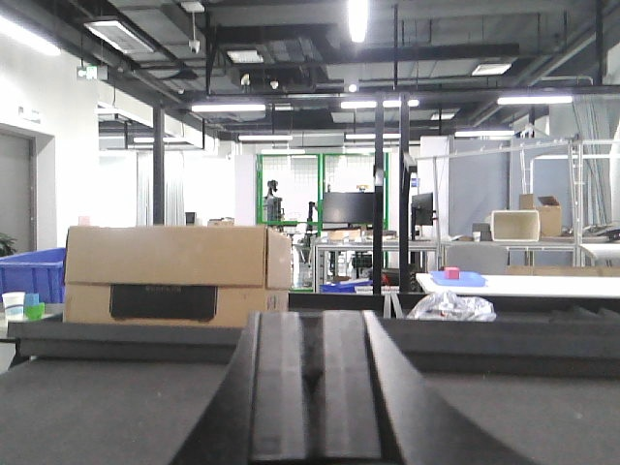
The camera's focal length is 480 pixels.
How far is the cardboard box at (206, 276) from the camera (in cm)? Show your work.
True size ≈ 49.1 cm
Opposite edges: (65, 276), (290, 276)
Apparent size = 290 - 65 = 225 px
Depth = focal length · true size / apparent size = 480 · 49.1 / 225 = 104.7 cm
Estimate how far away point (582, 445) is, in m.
0.655
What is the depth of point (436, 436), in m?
0.071
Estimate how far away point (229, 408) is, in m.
0.081
